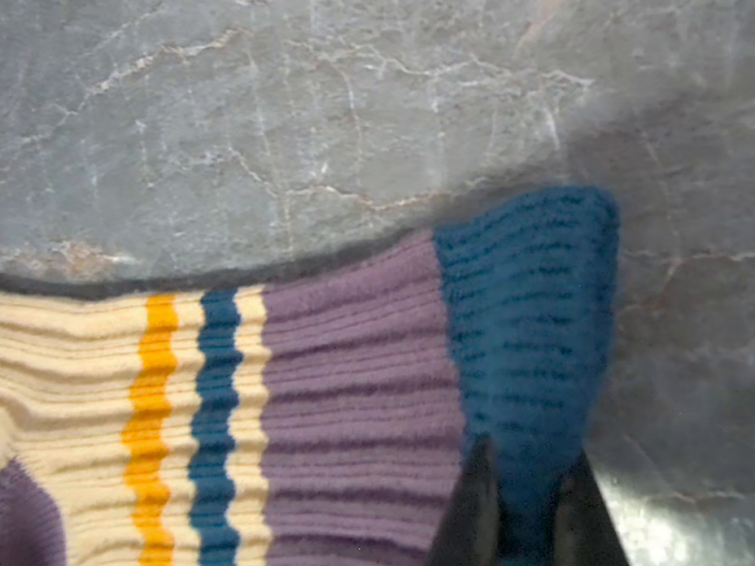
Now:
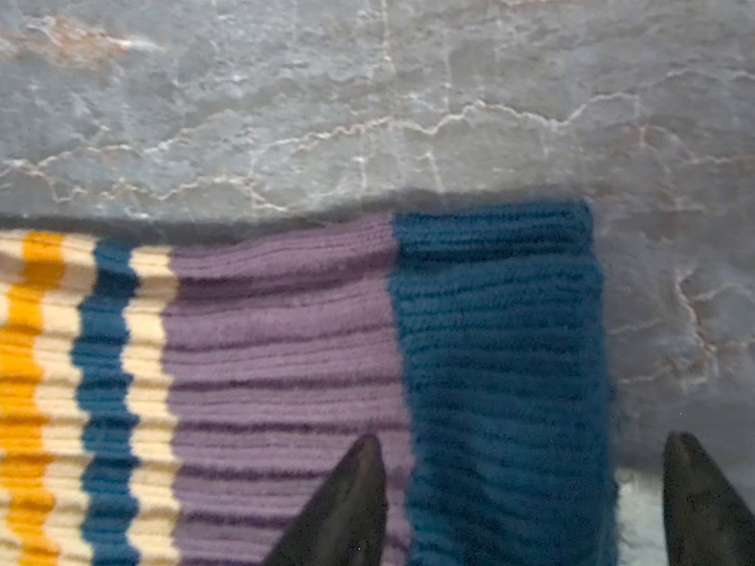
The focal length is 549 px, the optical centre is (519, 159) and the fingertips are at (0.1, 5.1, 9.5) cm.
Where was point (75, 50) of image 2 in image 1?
[83, 266]
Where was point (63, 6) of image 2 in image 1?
[75, 233]
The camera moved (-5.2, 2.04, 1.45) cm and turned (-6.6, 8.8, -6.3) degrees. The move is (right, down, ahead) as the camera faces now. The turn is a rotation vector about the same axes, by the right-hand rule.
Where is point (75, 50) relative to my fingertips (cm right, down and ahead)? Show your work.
In image 1: (83, 266)
Lens distortion: small
With the camera's turn undone = (83, 266) rotated by (6.6, -8.8, 6.3) degrees = (-76, 153)
Parallax in x = -76 - 75 = -151 px
Pixels from centre = -76 - 519 = -595 px
Depth = (focal length * move right - pixels from centre * move ahead) / parallax = (549 * (-5.2) - (-595) * 1.45) / (-151) = (-2854.8 - (-862.75)) / (-151) = -1992.05 / (-151) = 13.2 cm
Right of the camera: about -10.7 cm
Down from the camera: about -2.4 cm
Offset = (right, down, depth) - fingertips = (-10.7, -2.4, 13.2) - (0.1, 5.1, 9.5) = (-10.8, -7.5, 3.7) cm
Between the fingers? no
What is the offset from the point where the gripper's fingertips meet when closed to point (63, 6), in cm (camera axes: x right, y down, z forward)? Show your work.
In image 1: (75, 233)
Lens distortion: small
With the camera's turn undone = (75, 233) rotated by (6.6, -8.8, 6.3) degrees = (-86, 114)
Parallax in x = -86 - 63 = -149 px
Pixels from centre = -86 - 519 = -605 px
Depth = (focal length * move right - pixels from centre * move ahead) / parallax = (549 * (-5.2) - (-605) * 1.45) / (-149) = (-2854.8 - (-877.25)) / (-149) = -1977.55 / (-149) = 13.3 cm
Right of the camera: about -11.1 cm
Down from the camera: about -3.4 cm
Offset = (right, down, depth) - fingertips = (-11.1, -3.4, 13.3) - (0.1, 5.1, 9.5) = (-11.2, -8.5, 3.8) cm
Between the fingers? no
